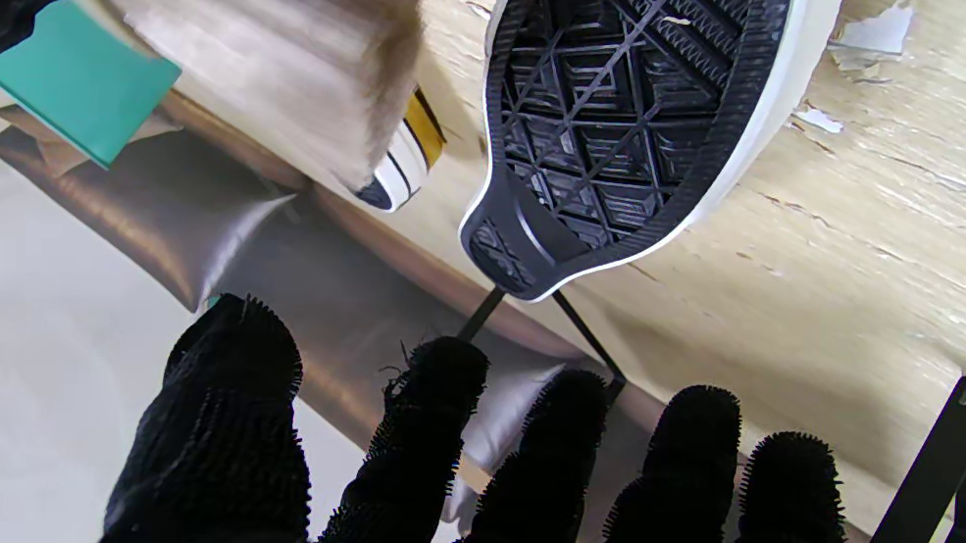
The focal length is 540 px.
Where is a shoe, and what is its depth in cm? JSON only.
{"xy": [663, 22], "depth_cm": 12.2}
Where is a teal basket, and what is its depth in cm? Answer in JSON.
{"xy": [78, 78], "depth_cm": 47.2}
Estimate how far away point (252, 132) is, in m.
0.70
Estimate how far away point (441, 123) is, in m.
0.33
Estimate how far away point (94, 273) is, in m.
0.67
